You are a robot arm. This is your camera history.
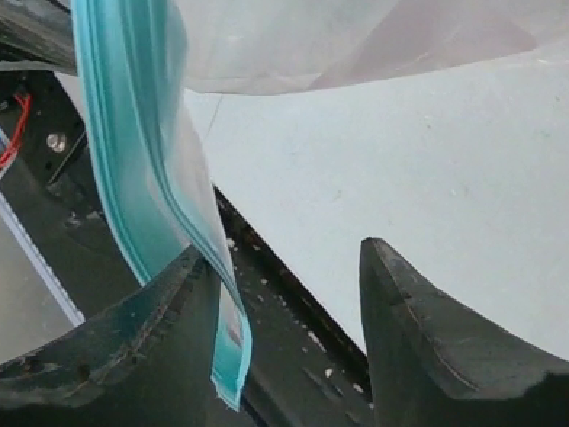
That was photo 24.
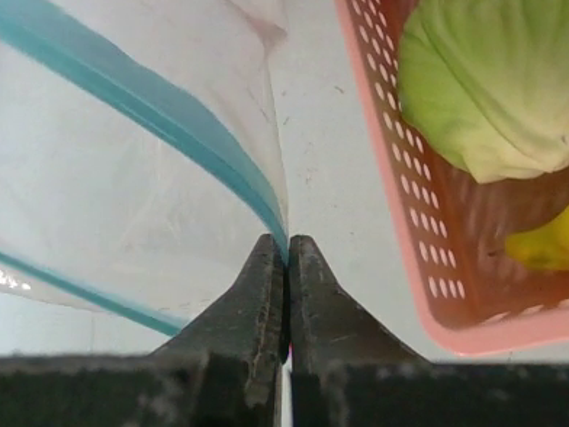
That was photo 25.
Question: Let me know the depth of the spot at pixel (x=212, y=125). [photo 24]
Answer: 39.4 cm.

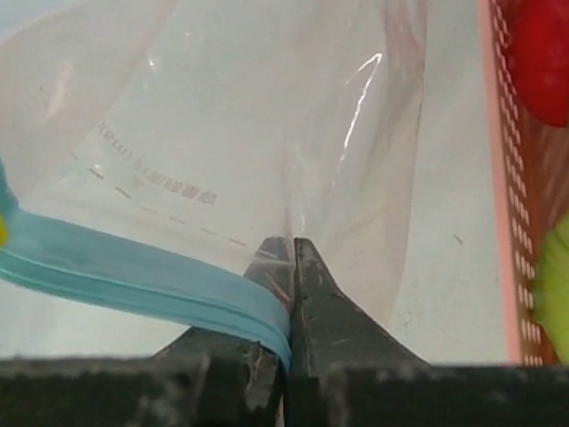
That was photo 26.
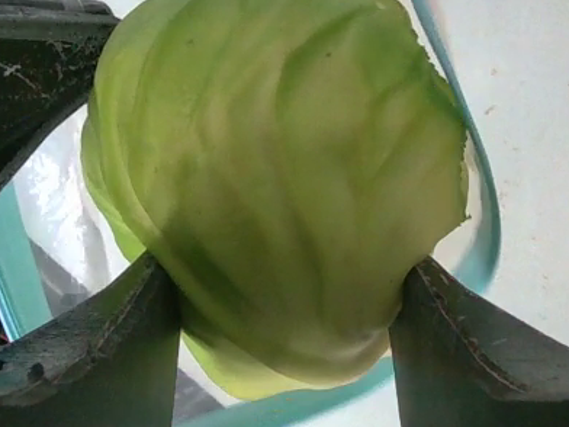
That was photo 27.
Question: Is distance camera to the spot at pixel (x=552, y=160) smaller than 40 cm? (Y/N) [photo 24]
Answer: Y.

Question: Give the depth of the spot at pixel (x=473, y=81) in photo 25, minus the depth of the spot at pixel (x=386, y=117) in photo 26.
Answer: -15.1 cm.

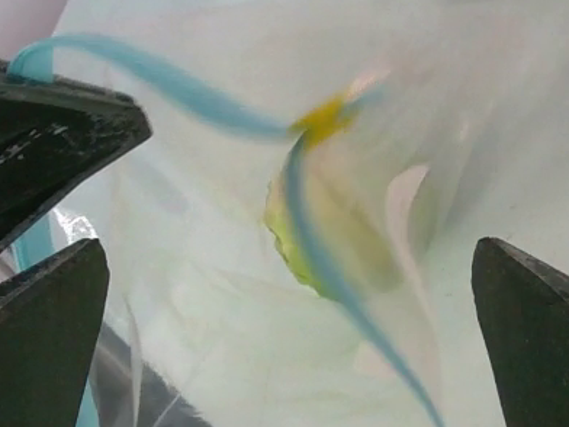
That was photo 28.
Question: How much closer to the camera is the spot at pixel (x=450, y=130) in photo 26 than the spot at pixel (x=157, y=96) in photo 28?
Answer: 17.5 cm.

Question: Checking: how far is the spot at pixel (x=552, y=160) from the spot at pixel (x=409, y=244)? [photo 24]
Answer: 8.2 cm.

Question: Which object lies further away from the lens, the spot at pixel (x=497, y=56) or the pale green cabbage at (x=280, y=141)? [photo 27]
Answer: The spot at pixel (x=497, y=56).

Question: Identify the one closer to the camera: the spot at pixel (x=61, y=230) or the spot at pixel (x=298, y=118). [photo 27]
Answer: The spot at pixel (x=298, y=118).

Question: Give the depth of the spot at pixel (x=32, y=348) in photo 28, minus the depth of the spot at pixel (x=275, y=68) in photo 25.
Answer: -27.8 cm.

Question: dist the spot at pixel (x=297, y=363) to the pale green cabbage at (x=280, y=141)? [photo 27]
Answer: 4.4 cm.

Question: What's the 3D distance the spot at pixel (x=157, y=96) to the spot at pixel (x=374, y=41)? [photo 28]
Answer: 21.0 cm.

